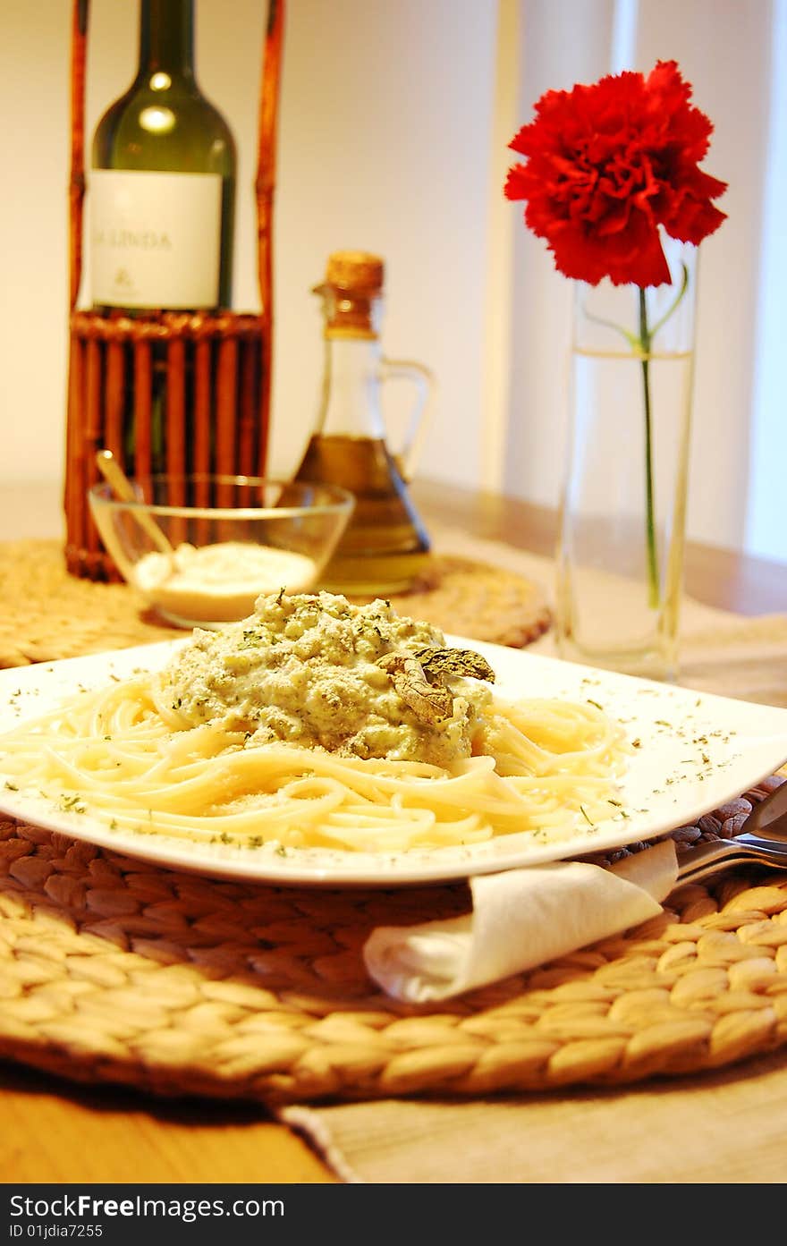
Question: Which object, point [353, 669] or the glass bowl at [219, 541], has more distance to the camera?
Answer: The glass bowl at [219, 541], it's more distant.

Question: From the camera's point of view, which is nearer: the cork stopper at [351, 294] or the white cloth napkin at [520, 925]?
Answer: The white cloth napkin is nearer.

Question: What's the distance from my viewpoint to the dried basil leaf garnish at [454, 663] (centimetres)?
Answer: The depth is 74.8 cm.

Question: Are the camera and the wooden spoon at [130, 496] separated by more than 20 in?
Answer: yes

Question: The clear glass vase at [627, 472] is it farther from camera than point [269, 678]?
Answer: yes

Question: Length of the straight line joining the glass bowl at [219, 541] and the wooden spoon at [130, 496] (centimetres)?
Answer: Roughly 5.6 cm in a straight line.

